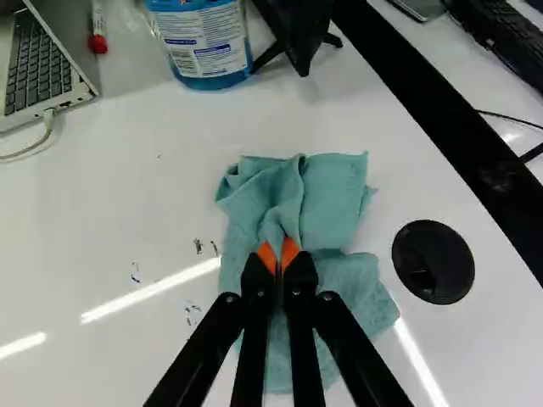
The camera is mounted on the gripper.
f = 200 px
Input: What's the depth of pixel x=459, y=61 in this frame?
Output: Close to 0.31 meters.
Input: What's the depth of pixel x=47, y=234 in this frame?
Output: Close to 0.22 meters.
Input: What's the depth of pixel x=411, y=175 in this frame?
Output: Close to 0.25 meters.
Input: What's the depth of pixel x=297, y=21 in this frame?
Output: Close to 0.21 meters.
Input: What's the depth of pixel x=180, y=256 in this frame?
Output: Close to 0.22 meters.
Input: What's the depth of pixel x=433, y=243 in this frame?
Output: Close to 0.22 meters.
